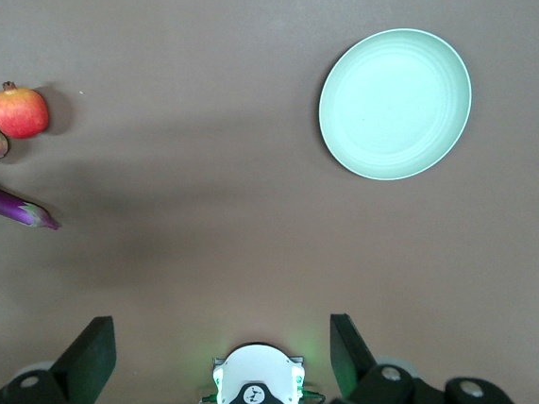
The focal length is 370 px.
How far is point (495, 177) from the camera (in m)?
0.595
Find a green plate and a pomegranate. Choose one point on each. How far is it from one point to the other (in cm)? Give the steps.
Green plate: at (396, 96), depth ≈ 56.1 cm
Pomegranate: at (19, 110), depth ≈ 54.3 cm
Gap across the image ≈ 57.3 cm
Depth gap = 56.1 − 54.3 = 1.8 cm
Distance = √(gap across the image² + depth gap²) = √(57.3² + 1.8²) = 57.3 cm
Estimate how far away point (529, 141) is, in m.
0.572
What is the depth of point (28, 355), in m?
0.782
